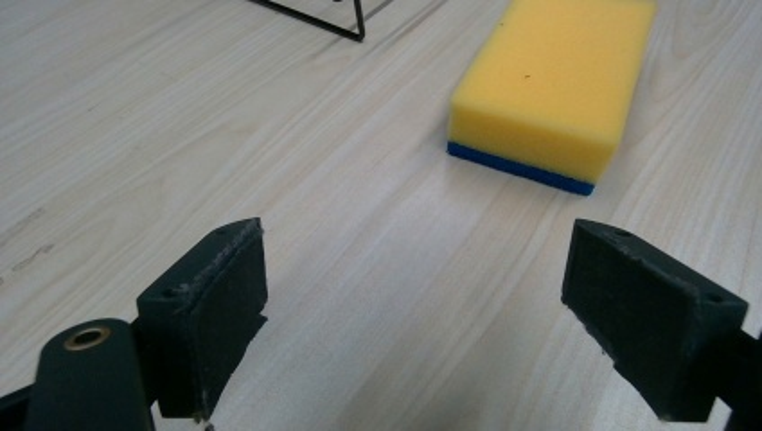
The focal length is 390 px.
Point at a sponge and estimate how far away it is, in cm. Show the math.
Location: (552, 85)
Edge pixels: (475, 59), (629, 101)
Size in pixels = √((629 - 475)² + (101 - 59)²) = 160 px
Actual size ≈ 6.7 cm
Distance from the camera = focal length · actual size / size in pixels = 390 · 6.7 / 160 = 16.3 cm
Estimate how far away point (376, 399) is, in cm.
13.7
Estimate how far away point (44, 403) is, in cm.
4.9
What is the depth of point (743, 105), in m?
0.196
